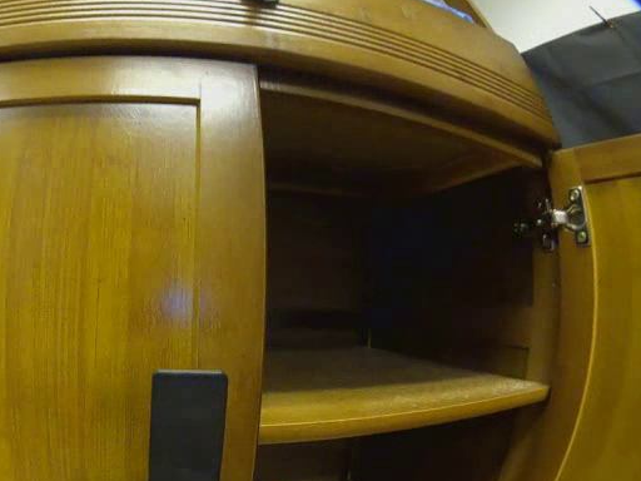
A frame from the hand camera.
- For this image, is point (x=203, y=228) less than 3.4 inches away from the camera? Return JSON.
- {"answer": false}
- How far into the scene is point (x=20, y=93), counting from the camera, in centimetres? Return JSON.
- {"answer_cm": 15.5}
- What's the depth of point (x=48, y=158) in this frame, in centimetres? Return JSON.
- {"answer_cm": 16.0}
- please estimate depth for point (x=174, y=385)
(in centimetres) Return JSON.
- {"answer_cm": 15.0}
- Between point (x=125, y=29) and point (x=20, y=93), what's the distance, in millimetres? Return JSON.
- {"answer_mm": 71}
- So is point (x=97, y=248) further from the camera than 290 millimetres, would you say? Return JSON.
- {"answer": false}
